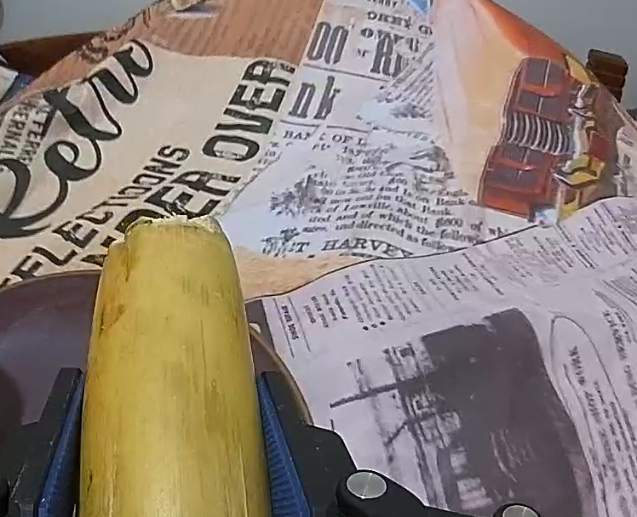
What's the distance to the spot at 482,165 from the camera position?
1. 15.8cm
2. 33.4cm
2
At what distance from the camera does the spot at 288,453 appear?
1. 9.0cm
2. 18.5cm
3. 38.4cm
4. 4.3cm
1
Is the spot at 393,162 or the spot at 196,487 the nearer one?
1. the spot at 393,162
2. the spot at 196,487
2
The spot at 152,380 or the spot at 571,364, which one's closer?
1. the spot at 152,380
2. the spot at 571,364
1
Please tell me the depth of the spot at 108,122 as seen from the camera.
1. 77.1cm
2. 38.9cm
2
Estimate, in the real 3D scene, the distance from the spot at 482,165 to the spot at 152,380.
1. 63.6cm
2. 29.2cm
2
